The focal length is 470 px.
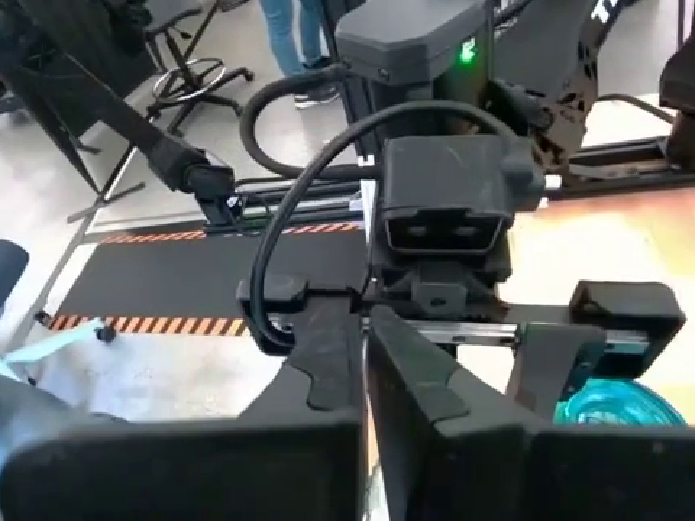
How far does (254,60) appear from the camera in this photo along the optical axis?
286.2cm

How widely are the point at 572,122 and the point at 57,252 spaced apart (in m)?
2.267

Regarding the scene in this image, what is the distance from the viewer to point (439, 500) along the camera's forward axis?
0.207 feet

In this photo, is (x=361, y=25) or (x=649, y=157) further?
(x=649, y=157)

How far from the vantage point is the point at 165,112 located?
2704 mm

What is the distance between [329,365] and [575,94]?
0.256 m

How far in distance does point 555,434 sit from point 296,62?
250.1 cm

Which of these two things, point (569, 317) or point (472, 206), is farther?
point (569, 317)

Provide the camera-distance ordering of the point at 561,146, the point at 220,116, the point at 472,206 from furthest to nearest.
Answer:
the point at 220,116 → the point at 561,146 → the point at 472,206

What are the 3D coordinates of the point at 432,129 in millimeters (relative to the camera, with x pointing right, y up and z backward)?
(40, 63, -231)

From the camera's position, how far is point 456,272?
21.3cm

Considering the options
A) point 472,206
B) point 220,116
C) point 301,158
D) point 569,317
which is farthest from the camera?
point 220,116

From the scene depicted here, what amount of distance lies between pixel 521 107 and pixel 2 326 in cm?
218.0

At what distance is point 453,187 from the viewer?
172 millimetres

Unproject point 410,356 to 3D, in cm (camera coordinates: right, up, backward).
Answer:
(1.2, -1.9, -9.6)

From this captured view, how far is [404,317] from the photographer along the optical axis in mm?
225

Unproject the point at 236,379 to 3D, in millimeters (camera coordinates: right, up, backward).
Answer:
(-348, -374, -1463)

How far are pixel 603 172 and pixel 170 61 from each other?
118.75 inches

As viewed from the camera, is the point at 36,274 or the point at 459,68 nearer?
the point at 459,68

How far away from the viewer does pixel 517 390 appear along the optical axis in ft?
0.660

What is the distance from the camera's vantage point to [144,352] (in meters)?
1.615

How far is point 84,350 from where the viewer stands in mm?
1685

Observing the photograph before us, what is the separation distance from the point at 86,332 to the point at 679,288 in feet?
5.749
